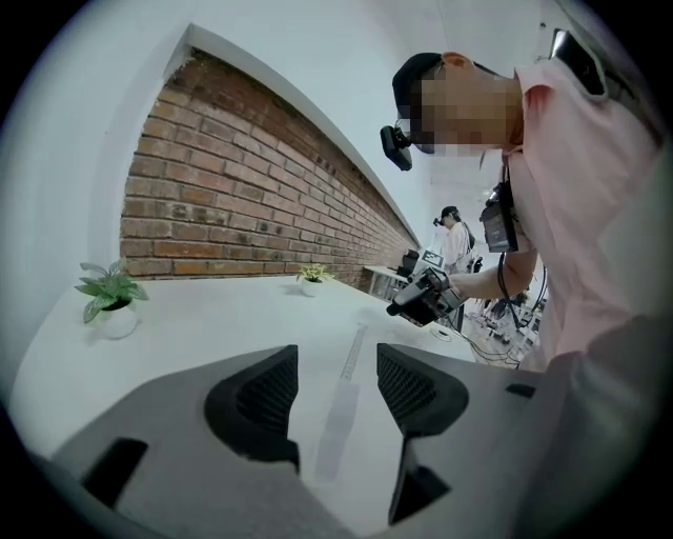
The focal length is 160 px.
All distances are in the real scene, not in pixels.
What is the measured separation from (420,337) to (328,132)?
892mm

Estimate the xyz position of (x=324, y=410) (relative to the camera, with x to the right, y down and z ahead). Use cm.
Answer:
(-1.3, 14.9, 13.4)

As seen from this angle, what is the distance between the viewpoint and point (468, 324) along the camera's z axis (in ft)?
9.437

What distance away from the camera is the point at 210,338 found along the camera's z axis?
17.5cm

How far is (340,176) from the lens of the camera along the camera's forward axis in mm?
897

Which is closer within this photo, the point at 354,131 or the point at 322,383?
the point at 322,383

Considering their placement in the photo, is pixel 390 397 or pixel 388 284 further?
pixel 388 284

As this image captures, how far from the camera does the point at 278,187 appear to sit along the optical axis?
2.005 feet

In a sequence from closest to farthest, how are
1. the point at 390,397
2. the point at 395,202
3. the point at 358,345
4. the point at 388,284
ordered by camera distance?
the point at 390,397, the point at 358,345, the point at 395,202, the point at 388,284

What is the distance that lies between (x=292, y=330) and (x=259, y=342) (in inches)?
2.62

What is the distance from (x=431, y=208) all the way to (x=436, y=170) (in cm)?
103.0

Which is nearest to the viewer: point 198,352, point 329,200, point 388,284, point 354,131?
point 198,352

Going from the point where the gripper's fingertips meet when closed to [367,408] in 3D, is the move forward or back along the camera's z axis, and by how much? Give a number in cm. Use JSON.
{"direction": "forward", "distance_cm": 3.4}

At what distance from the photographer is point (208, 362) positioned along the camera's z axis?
0.139 metres

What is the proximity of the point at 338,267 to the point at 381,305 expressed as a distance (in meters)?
0.714

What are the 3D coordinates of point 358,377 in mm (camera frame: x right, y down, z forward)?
(29, 149, 192)

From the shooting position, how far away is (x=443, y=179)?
2.883 meters

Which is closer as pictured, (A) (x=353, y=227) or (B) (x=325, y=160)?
(B) (x=325, y=160)

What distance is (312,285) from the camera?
410 millimetres

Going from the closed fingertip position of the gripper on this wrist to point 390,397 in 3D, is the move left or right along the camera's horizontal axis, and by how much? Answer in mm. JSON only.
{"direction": "right", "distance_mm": 23}

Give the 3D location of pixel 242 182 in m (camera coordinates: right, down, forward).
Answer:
(-0.344, -0.316, 0.486)

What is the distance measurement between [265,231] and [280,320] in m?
0.482

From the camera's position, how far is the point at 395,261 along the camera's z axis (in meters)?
2.681

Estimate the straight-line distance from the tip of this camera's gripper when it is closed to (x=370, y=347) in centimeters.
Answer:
18.8

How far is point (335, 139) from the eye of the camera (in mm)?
662

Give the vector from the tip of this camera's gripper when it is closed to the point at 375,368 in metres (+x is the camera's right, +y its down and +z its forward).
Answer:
(0.052, 0.099, 0.104)

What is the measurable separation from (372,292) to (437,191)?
333.7 cm
